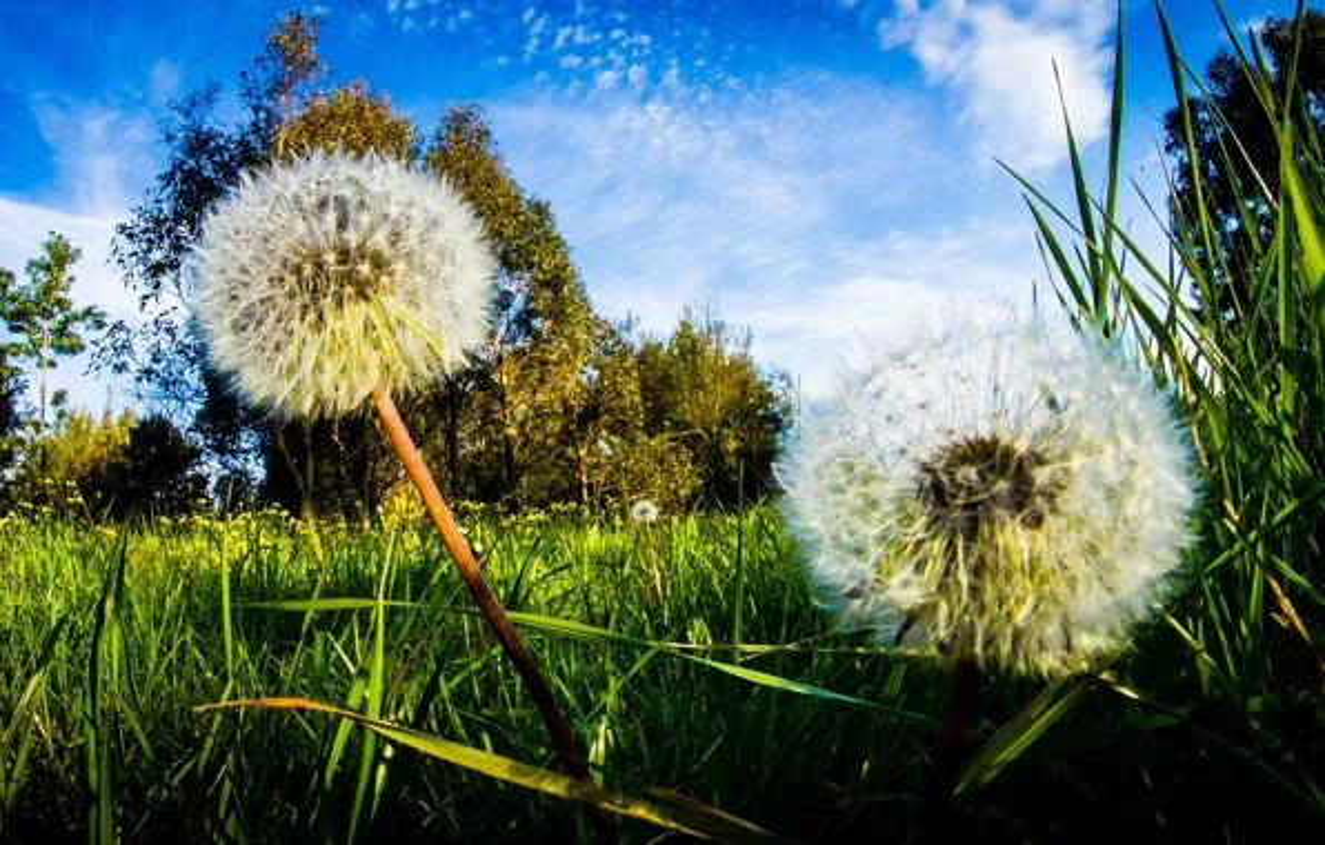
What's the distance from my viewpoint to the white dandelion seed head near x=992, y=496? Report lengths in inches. About 4.9 inches.
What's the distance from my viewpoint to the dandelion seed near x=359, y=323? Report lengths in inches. About 5.7 inches.
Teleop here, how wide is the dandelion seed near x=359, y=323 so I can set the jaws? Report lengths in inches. About 1.6 inches.
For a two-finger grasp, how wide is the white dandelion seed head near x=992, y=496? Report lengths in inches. About 2.0 inches.
